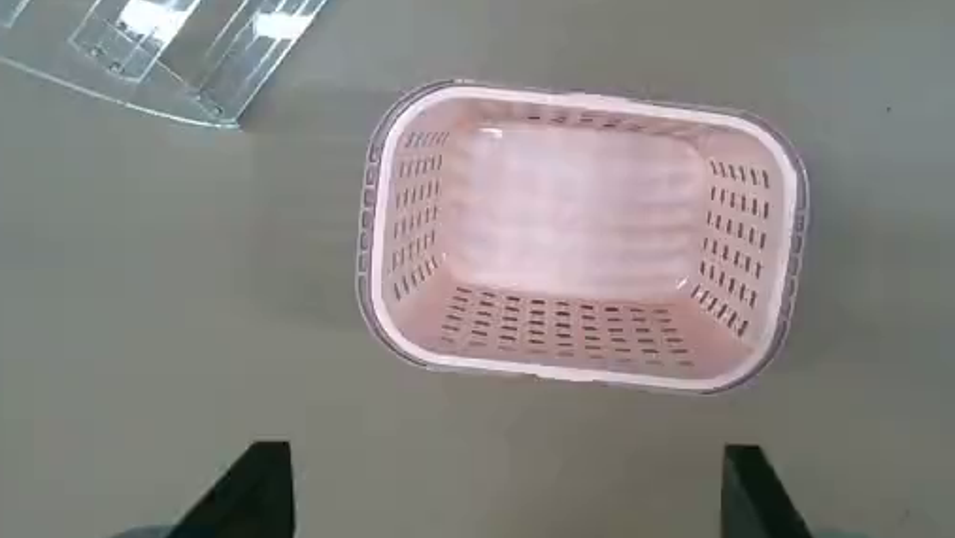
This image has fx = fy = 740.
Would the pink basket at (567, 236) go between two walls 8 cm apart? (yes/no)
No
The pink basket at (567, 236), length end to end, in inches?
It measures roughly 11.7 in.
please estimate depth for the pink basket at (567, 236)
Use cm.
Around 66.7 cm.
